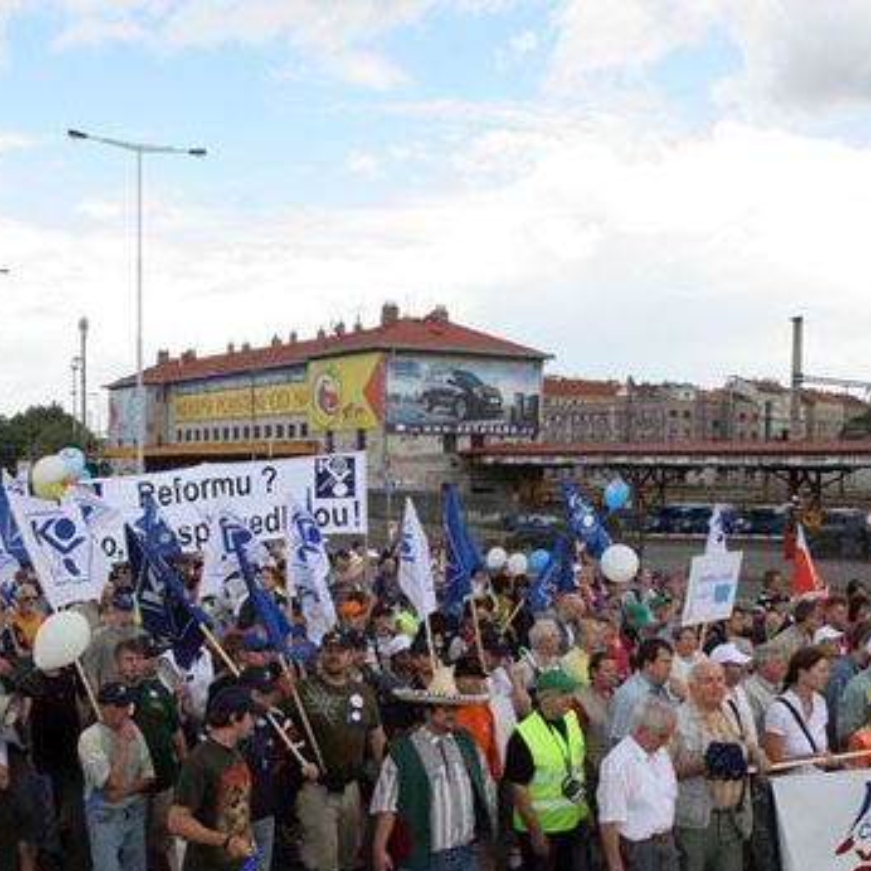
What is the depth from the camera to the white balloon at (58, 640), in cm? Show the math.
Edges: (61, 609), (61, 669)
Physical span across the view ≈ 31.6 cm
Span in the image = 669 - 609 = 60 px
Focal length ≈ 1320 px
Depth = focal length * physical span / span in the image = 1320 * 31.6 / 60 = 695.2 cm
